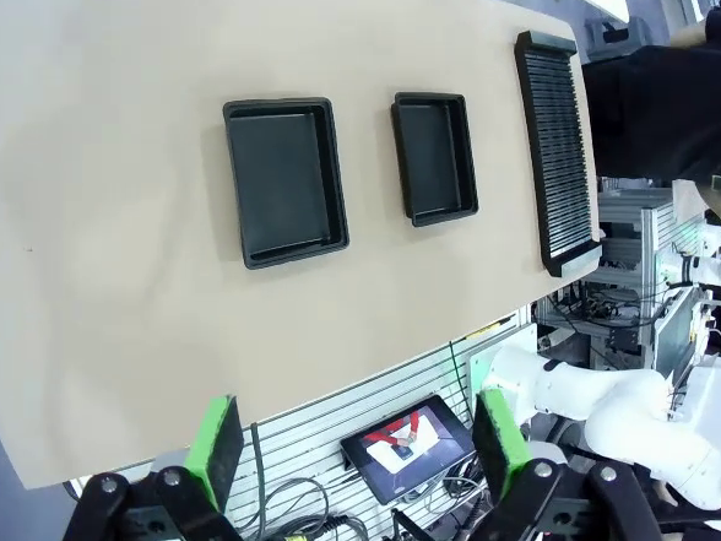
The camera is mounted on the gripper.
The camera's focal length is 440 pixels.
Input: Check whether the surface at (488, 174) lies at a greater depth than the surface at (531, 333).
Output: no
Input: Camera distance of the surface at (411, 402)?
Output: about 877 mm
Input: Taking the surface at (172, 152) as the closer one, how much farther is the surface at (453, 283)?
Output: about 255 mm
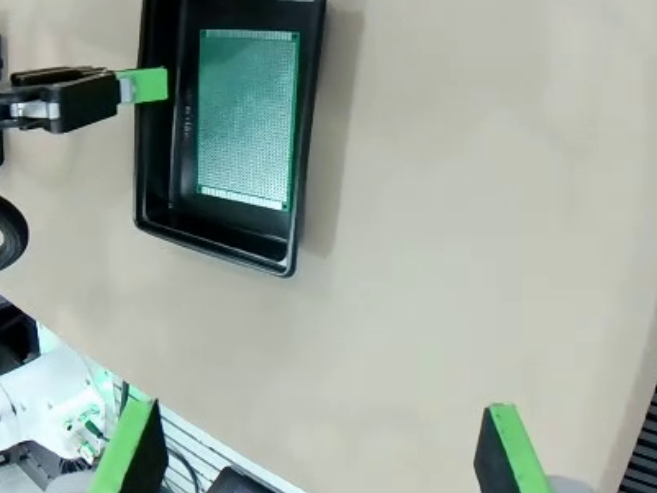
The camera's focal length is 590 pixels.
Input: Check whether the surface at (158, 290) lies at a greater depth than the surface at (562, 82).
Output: yes
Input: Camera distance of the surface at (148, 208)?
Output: about 428 mm
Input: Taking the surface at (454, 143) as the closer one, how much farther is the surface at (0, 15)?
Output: about 272 mm
